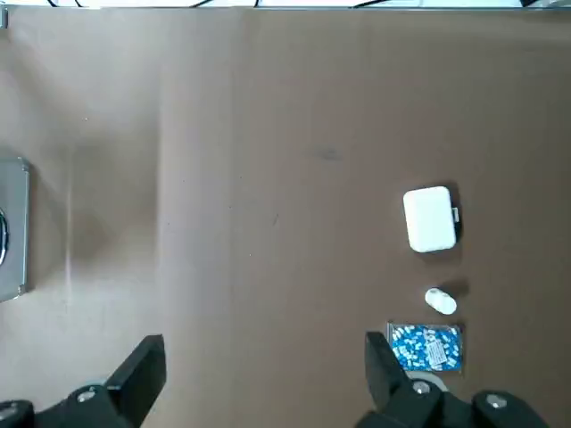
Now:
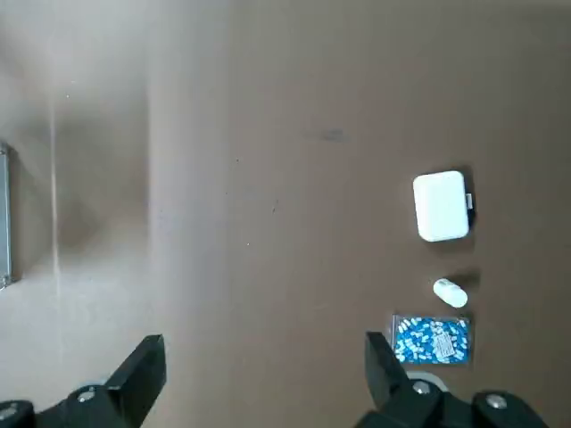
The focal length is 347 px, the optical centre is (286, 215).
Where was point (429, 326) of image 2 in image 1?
[422, 334]
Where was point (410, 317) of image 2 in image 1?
[404, 325]
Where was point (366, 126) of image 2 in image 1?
[358, 146]
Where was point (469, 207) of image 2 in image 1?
[456, 220]
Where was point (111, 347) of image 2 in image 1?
[117, 355]
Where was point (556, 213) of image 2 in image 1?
[537, 226]
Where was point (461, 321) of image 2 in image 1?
[452, 329]
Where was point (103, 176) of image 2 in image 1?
[116, 192]
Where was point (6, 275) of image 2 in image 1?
[21, 284]
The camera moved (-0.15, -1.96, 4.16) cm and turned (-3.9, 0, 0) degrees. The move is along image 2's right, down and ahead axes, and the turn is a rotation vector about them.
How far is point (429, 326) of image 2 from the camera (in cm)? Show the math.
Same point in image 1: (422, 334)
Lens distortion: small
With the camera's turn undone = (422, 334) rotated by (3.9, 0, 0) degrees = (419, 308)
Shift in y = 308 - 326 = -18 px
Pixels from centre = 308 - 215 = 93 px
Depth = (focal length * move down - pixels from centre * move ahead) / shift = (347 * (-1.96) - 93 * 4.16) / (-18) = (-680.12 - 386.88) / (-18) = -1067 / (-18) = 59.3 cm
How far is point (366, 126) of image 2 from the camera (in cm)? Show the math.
Same point in image 1: (358, 146)
Lens distortion: small
With the camera's turn undone = (358, 146) rotated by (3.9, 0, 0) degrees = (359, 121)
Shift in x = 359 - 366 = -7 px, too small to triangulate
Depth: about 56.5 cm
